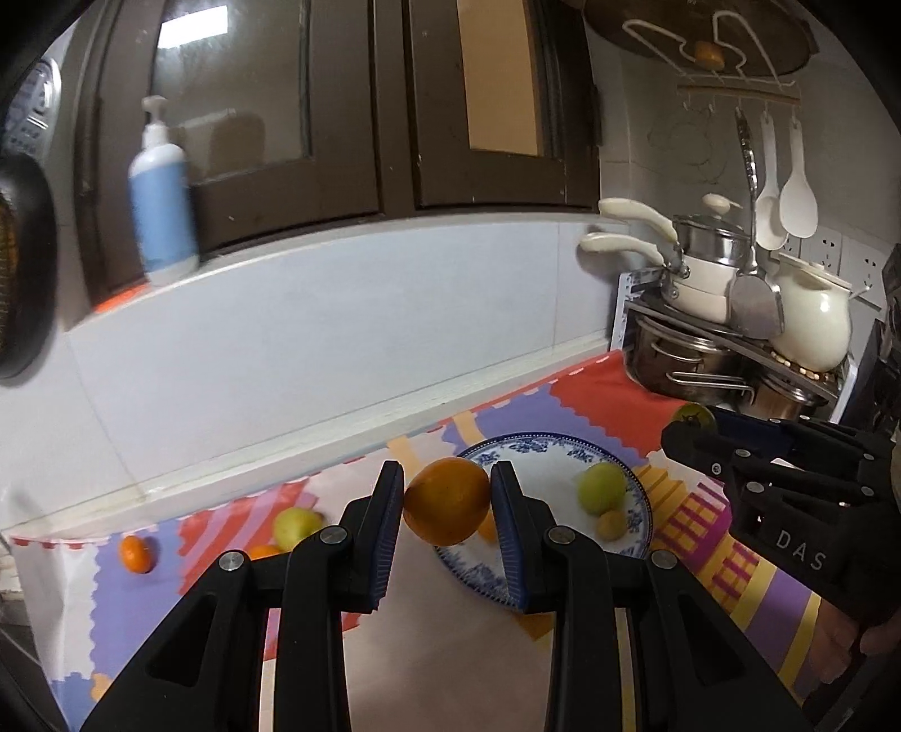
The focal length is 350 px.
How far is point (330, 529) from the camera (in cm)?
8.0
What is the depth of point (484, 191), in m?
0.406
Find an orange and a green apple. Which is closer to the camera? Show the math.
Orange: at (449, 499), depth ≈ 11.9 cm
Green apple: at (292, 525), depth ≈ 25.7 cm
Comparison: 11.9 < 25.7
Closer to the camera: orange
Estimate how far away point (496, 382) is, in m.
0.448
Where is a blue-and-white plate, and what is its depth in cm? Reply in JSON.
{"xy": [549, 463], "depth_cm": 36.2}
